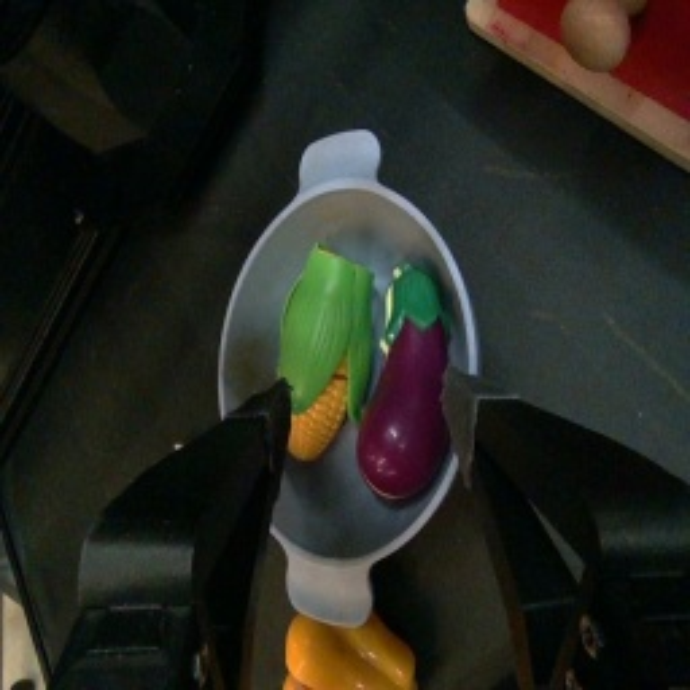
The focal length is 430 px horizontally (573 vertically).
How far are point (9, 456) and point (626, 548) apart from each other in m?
0.466

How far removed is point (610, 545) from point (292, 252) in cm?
17.4

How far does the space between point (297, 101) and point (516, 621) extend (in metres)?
0.251

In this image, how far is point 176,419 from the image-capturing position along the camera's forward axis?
289 mm

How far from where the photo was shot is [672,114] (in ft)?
0.542

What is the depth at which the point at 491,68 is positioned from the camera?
0.716 ft

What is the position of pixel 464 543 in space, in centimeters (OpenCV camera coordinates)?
(5.5, 7.0, 19.8)

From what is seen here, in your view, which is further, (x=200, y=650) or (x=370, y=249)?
(x=370, y=249)

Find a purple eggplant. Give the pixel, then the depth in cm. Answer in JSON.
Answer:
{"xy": [408, 421], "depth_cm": 17.9}

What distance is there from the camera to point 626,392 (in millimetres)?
177

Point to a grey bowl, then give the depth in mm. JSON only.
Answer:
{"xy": [270, 324], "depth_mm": 225}

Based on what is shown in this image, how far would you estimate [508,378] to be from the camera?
0.651ft

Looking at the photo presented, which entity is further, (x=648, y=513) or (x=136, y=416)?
(x=136, y=416)

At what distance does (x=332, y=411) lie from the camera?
202 mm

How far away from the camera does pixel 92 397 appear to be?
332 millimetres

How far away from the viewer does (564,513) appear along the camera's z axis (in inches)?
3.15

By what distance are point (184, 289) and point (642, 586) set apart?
289 millimetres

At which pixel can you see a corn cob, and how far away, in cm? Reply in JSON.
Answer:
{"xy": [319, 338], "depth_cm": 19.8}

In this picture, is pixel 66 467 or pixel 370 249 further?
pixel 66 467

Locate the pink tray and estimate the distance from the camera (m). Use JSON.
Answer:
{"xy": [634, 98], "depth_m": 0.172}

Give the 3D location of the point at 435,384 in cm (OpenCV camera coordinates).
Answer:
(3.8, 1.3, 18.3)
